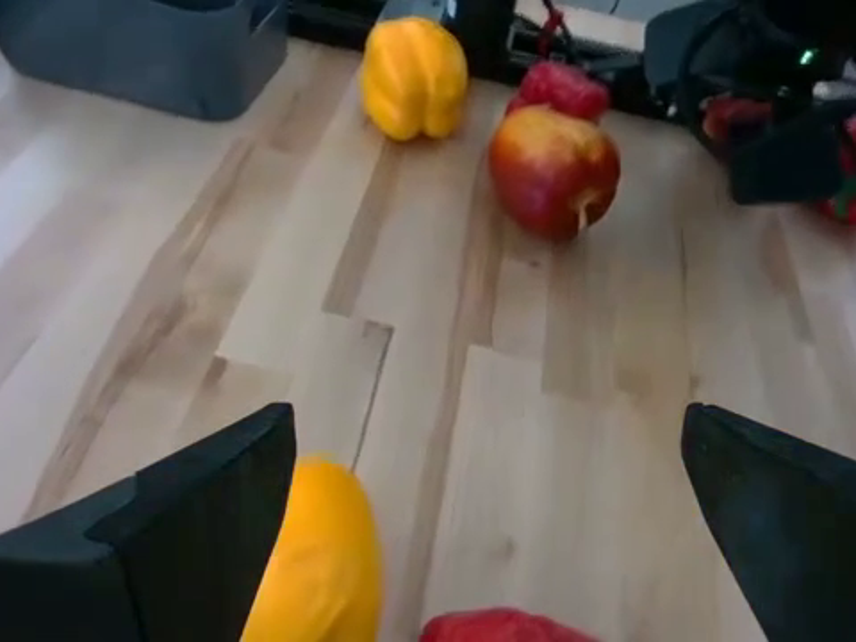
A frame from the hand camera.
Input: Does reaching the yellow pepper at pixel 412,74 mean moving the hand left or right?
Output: left
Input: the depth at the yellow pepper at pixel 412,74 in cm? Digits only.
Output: 39.1
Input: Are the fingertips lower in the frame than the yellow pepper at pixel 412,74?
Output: yes
